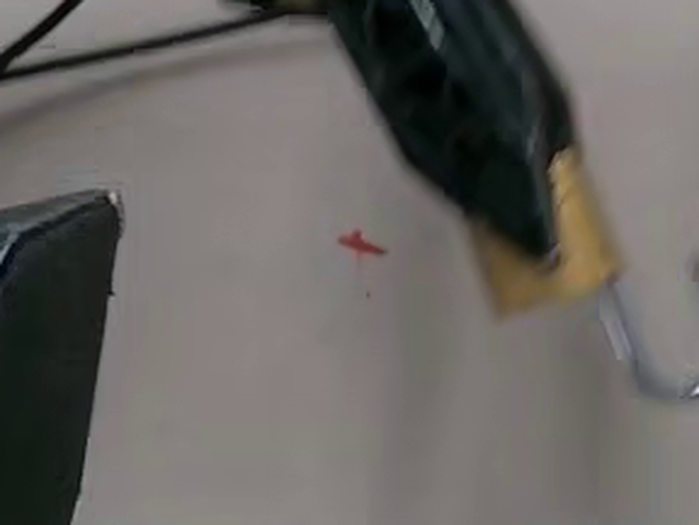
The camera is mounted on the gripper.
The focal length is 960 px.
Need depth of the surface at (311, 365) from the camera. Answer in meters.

The depth is 0.277 meters.

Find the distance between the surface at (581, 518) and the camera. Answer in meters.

0.247 meters, roughly.

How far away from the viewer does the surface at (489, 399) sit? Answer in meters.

0.266 meters.

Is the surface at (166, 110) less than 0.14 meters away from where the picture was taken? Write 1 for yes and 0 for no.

0

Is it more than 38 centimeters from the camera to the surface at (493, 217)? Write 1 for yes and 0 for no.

0

